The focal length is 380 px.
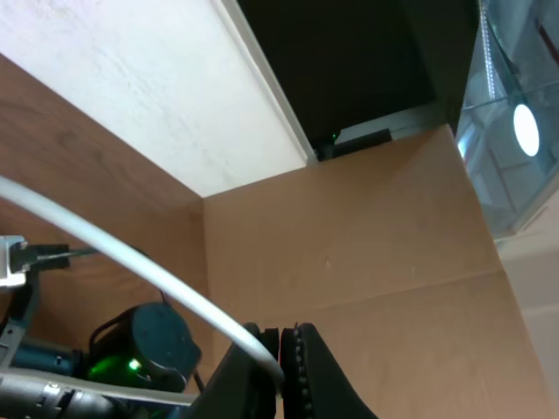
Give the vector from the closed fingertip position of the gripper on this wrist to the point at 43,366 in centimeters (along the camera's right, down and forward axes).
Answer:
(-17.4, 8.3, 18.3)

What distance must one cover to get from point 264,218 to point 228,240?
12.8 cm

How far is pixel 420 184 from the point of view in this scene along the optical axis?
1.005m

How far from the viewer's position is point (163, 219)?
0.963m

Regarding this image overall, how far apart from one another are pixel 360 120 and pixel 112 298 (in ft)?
2.480

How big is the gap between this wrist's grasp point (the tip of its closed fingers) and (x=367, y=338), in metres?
0.910

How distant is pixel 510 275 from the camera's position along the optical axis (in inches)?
129.03

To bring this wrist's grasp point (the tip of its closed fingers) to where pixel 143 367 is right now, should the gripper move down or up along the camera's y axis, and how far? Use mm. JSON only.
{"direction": "down", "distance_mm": 78}

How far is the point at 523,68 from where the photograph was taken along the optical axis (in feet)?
10.339

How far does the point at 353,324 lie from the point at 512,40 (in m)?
3.303

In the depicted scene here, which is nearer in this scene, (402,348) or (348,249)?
(402,348)

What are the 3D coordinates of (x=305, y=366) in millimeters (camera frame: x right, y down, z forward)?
(5, 30, 72)

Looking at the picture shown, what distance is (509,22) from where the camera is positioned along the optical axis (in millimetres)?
3138

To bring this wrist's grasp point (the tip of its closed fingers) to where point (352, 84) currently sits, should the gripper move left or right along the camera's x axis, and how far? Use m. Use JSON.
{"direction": "right", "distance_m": 0.175}

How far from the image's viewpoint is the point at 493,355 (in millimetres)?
837

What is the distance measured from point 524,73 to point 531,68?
8.2 cm

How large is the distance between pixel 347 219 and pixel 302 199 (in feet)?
0.482

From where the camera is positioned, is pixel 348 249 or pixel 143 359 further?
pixel 348 249

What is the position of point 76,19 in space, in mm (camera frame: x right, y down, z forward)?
(-314, -294, 579)

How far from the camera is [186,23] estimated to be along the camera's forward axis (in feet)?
2.029

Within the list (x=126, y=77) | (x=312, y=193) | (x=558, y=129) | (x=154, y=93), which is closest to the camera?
(x=126, y=77)

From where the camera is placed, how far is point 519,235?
250.7 cm

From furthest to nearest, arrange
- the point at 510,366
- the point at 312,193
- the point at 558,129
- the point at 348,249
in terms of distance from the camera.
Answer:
the point at 558,129 > the point at 312,193 > the point at 348,249 > the point at 510,366

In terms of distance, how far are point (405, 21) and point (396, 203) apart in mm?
447

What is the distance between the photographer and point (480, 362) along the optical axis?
0.840 m

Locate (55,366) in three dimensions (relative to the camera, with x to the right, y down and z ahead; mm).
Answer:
(-170, 119, 284)

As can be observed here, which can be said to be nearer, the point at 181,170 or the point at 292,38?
the point at 292,38
